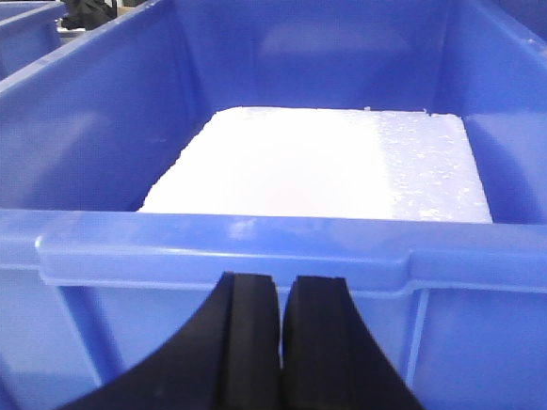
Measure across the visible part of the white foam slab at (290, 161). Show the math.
Actual size ≈ 24.2 cm
Edge pixels: (178, 158), (475, 168)
Size in pixels = sqrt((475 - 178)^2 + (168 - 158)^2) = 297 px
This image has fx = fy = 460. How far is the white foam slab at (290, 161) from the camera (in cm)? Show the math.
Depth = focal length * actual size / size in pixels = 460 * 24.2 / 297 = 37.5 cm
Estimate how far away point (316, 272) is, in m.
0.128
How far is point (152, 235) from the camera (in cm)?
14.2
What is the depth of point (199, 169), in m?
0.380
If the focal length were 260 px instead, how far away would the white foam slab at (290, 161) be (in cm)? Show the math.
Depth = focal length * actual size / size in pixels = 260 * 24.2 / 297 = 21.2 cm
